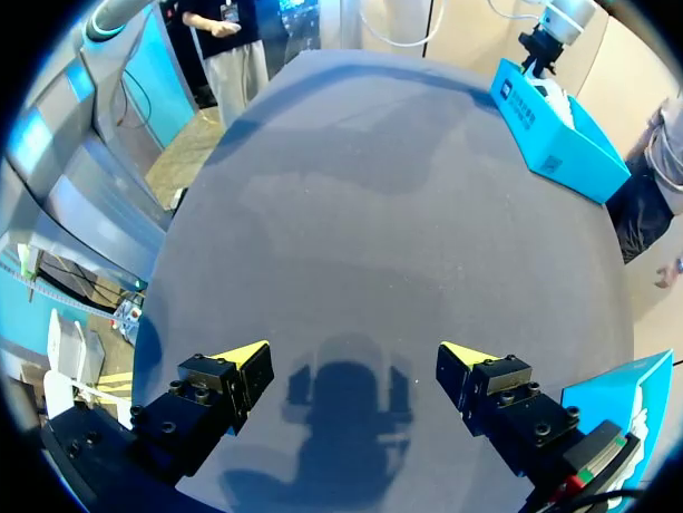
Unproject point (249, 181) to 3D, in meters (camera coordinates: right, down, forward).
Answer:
(-0.150, -0.121, 0.343)

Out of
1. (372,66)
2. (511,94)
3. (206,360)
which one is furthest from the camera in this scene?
(372,66)

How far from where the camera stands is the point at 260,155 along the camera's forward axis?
1.204ft

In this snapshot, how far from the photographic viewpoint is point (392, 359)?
0.753 ft

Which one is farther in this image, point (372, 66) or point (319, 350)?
point (372, 66)

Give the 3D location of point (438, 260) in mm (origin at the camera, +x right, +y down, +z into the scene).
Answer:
(120, 5, 273)

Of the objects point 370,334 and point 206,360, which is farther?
point 370,334

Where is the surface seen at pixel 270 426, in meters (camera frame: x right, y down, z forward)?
(-0.083, 0.188, 0.202)

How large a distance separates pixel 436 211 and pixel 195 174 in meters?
1.782

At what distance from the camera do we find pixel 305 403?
0.214 metres

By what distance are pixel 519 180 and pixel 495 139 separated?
11.7cm

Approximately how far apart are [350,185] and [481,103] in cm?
49.0

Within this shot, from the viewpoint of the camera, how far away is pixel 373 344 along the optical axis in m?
0.238

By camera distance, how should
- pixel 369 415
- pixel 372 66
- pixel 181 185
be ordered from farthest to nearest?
pixel 181 185 > pixel 372 66 > pixel 369 415

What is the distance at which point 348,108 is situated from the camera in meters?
0.416

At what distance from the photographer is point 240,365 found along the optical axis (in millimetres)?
82

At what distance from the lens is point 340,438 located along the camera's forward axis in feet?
0.641

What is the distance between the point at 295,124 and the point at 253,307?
1.138ft

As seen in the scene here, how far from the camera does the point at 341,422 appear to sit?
0.204 meters

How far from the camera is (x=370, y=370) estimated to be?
22.6 cm

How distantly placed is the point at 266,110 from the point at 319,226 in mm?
348

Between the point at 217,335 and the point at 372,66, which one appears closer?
the point at 217,335

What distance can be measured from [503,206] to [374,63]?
0.604 metres
